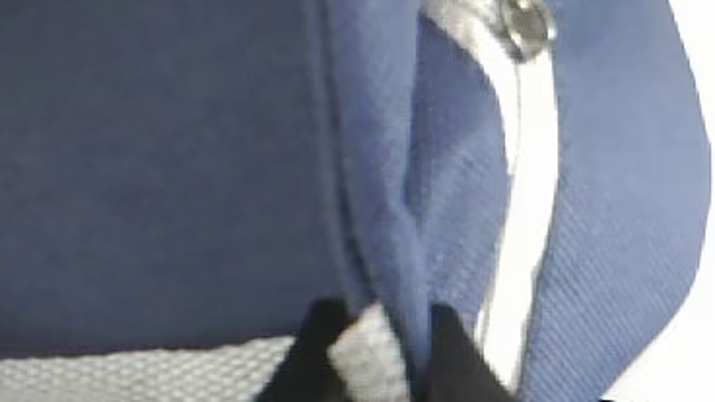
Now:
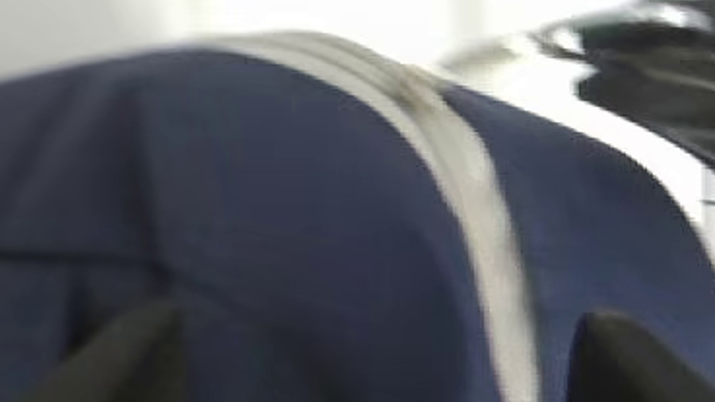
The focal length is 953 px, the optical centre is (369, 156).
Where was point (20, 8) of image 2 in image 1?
out of view
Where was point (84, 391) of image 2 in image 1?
on the gripper
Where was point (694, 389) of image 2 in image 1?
on the gripper
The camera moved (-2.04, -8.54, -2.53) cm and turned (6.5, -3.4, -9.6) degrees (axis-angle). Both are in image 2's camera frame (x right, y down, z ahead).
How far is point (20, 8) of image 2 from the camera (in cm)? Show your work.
In image 1: out of view, so can't triangulate
Depth ~ 24.7 cm
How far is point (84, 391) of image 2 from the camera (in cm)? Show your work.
In image 1: it moves with the camera, so can't triangulate
Depth ~ 9.2 cm
